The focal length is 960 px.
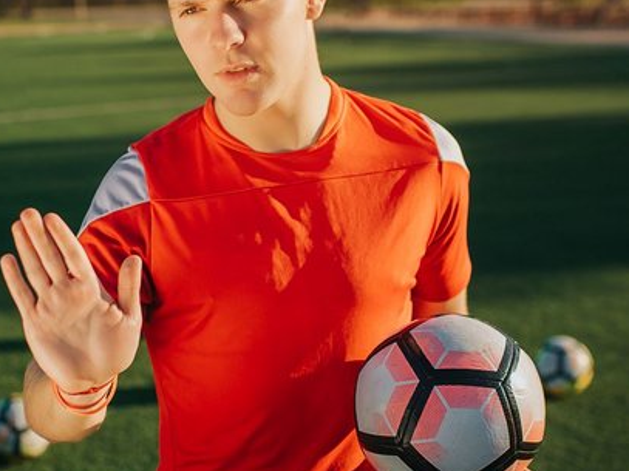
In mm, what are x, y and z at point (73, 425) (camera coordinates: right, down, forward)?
(-543, 428, 2139)

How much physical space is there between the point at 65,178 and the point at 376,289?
29.5 ft

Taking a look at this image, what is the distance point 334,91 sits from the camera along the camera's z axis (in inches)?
101

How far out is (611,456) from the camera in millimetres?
4650

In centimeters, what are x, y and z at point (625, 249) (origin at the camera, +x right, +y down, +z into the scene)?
(252, 11, 803)

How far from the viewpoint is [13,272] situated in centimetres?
181

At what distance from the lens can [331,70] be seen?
22494mm

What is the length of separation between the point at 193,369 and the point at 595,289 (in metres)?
5.17

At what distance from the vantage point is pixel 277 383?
2.31 meters

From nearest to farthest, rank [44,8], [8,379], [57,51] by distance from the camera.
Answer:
[8,379]
[57,51]
[44,8]

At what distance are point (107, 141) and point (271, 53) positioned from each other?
37.7 ft

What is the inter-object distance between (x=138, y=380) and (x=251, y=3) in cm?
360

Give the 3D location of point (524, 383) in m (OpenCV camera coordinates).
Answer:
(0.54, 0.38, 2.53)

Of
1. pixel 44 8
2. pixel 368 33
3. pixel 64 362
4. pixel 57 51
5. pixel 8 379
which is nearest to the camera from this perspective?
pixel 64 362

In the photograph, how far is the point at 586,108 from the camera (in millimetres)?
16259

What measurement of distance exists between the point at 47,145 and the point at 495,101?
323 inches

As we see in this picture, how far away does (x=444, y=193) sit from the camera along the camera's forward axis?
2.57m

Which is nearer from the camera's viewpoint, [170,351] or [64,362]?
[64,362]

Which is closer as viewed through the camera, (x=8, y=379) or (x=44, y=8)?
(x=8, y=379)

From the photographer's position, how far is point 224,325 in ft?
7.53

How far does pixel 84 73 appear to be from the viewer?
911 inches

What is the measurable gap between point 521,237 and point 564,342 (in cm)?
317

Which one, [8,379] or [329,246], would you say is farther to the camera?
[8,379]
